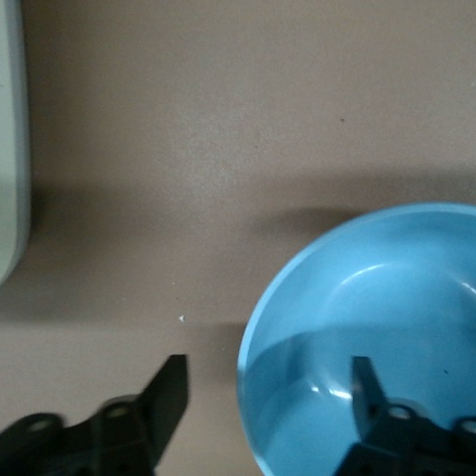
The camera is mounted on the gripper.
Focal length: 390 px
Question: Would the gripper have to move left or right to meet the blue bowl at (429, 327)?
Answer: Right.

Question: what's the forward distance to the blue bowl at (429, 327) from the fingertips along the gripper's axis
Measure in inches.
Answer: 0.9 inches.

